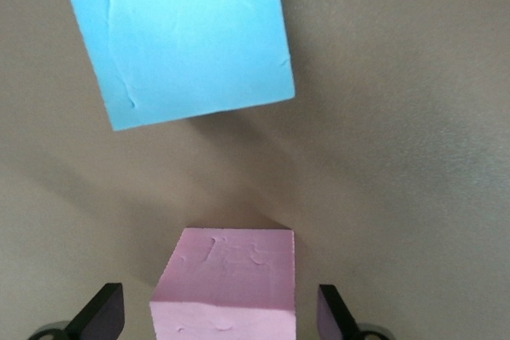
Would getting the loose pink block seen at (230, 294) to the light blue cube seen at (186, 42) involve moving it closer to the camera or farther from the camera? Closer.
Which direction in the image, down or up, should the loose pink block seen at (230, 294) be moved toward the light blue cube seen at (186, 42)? Up.
